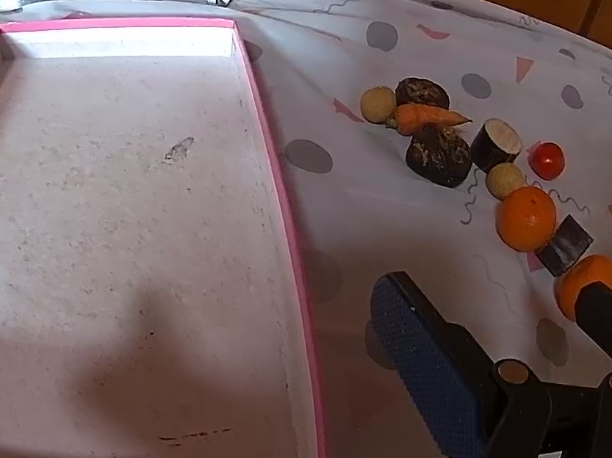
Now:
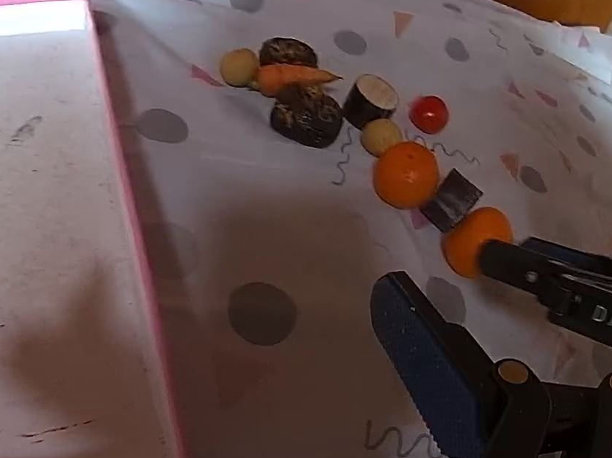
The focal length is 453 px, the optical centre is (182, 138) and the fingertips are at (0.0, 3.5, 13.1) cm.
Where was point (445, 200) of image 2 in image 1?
[559, 245]
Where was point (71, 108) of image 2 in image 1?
[223, 133]
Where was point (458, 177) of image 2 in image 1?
[573, 224]
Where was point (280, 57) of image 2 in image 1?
[416, 97]
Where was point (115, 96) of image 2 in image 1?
[270, 125]
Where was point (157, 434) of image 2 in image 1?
[292, 445]
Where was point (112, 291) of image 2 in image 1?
[260, 310]
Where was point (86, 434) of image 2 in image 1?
[224, 441]
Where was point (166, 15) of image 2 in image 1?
[308, 49]
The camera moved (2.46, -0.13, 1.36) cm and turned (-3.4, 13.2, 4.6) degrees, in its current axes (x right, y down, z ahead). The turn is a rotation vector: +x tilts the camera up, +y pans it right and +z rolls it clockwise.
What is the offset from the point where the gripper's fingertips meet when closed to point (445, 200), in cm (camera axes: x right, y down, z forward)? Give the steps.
In image 1: (559, 245)
Lens distortion: too large to triangulate
Depth ≈ 22.2 cm
Right of the camera ≈ 14.8 cm
Down from the camera ≈ 3.5 cm
Offset = (right, down, depth) − fingertips = (14.8, 3.5, 22.2) − (0.0, 3.5, 13.1) = (14.8, 0.0, 9.1) cm
Between the fingers? no
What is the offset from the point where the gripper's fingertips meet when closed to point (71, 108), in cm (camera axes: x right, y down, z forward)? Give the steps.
In image 1: (223, 133)
Lens distortion: small
Without the rotation = (223, 133) rotated by (3.4, -13.2, -4.6) degrees = (117, 107)
Disparity in x = 117 − 71 = 46 px
Pixels from centre = 117 − 182 = -65 px
Depth = (focal length × move right − pixels from centre × move ahead) / disparity = (453 × 2.46 − (-65) × 1.36) / 46 = (1114.38 − (-88.4)) / 46 = 1202.78 / 46 = 26.1 cm
Right of the camera = (x − centre x) × depth / focal length = (71 − 182) × 26.1 / 453 = -6.4 cm
Down from the camera = (y − centre y) × depth / focal length = (108 − 138) × 26.1 / 453 = -1.7 cm
Offset = (right, down, depth) − fingertips = (-6.4, -1.7, 26.1) − (0.0, 3.5, 13.1) = (-6.4, -5.2, 13.0) cm
Between the fingers? no
